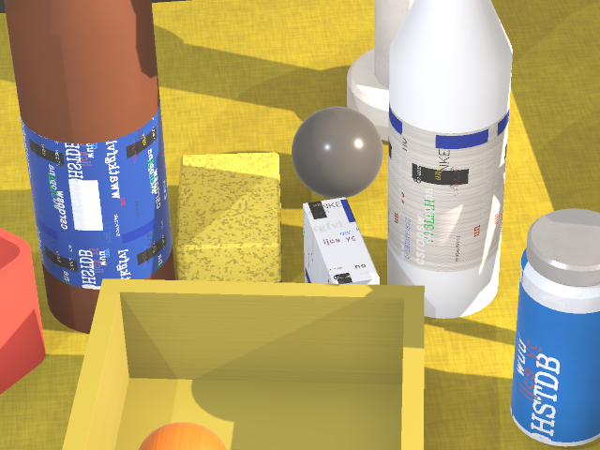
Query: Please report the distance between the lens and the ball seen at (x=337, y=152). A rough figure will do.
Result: 121 cm
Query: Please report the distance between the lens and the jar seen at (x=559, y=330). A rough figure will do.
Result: 99 cm
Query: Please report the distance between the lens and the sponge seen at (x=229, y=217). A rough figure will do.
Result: 118 cm
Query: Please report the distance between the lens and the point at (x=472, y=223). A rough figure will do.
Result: 111 cm
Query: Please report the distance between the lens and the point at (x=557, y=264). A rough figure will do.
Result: 97 cm
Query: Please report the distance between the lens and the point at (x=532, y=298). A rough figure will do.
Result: 99 cm
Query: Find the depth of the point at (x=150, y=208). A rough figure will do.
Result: 110 cm
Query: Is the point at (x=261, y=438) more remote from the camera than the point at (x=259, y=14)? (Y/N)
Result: N
